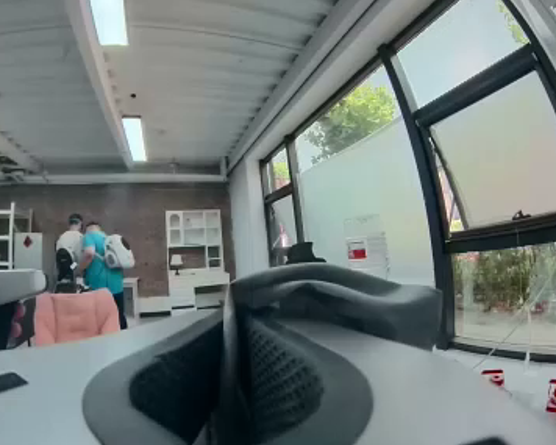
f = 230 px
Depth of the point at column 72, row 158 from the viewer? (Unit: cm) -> 339.2
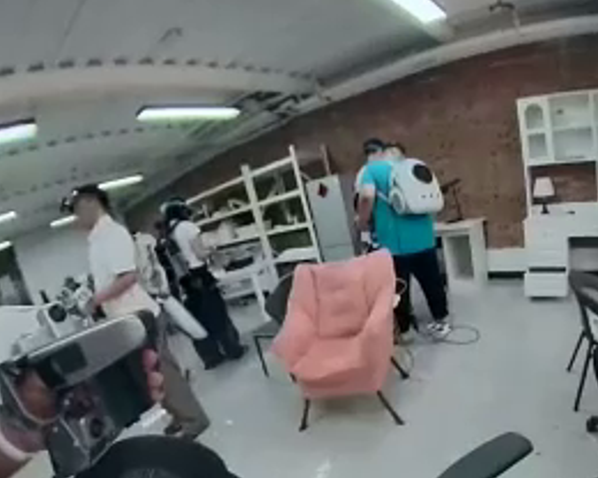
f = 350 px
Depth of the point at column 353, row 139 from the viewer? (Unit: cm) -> 517.0
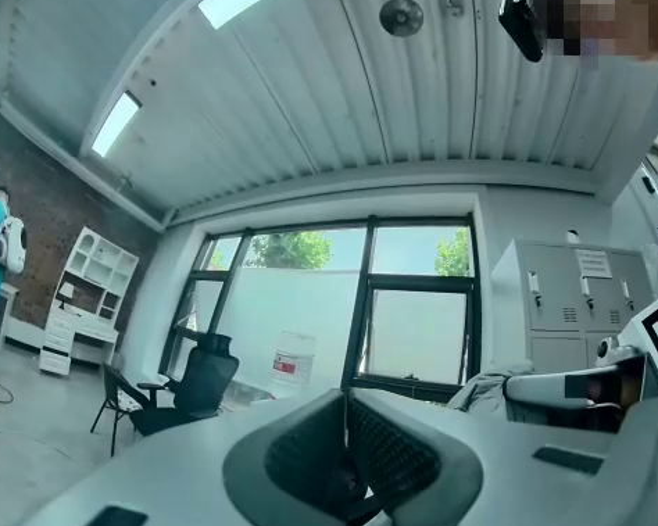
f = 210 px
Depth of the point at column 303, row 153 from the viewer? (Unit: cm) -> 210.9
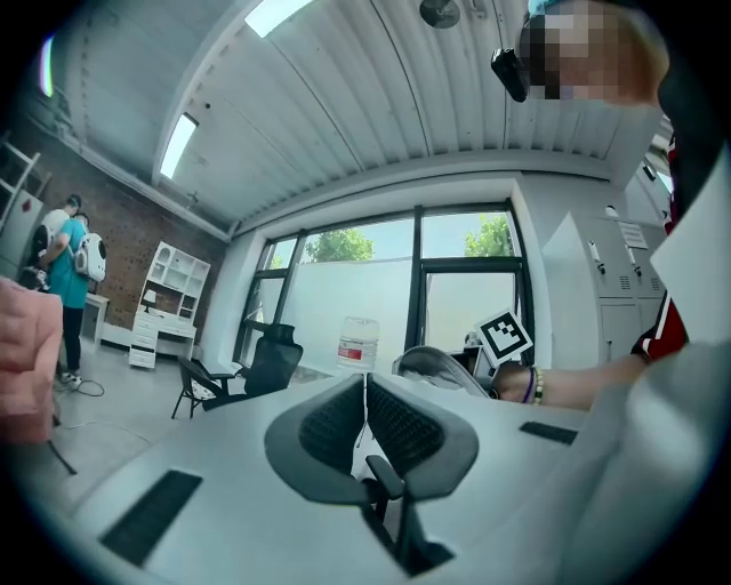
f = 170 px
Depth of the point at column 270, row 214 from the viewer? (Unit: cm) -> 258.8
